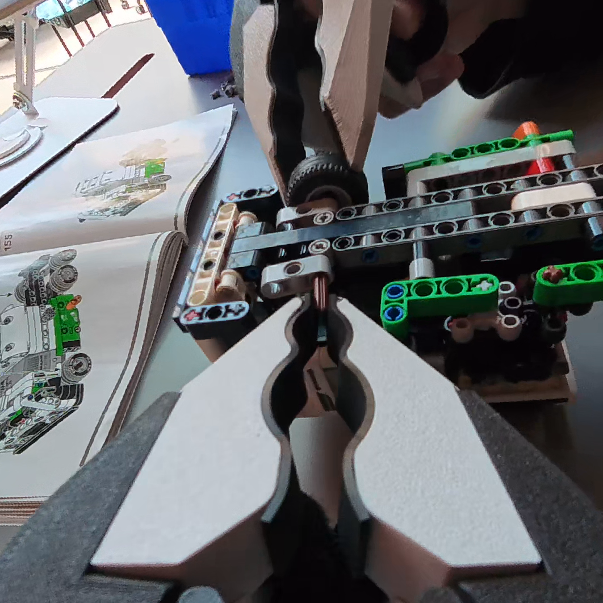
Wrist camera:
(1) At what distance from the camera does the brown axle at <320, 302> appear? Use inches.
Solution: 5.2 inches
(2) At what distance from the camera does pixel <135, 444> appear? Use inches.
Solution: 3.2 inches
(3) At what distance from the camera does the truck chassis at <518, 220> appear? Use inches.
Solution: 5.2 inches
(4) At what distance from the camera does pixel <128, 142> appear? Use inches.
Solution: 18.7 inches
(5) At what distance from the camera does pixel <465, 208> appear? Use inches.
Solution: 5.6 inches
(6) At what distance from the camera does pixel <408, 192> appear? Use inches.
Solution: 6.5 inches
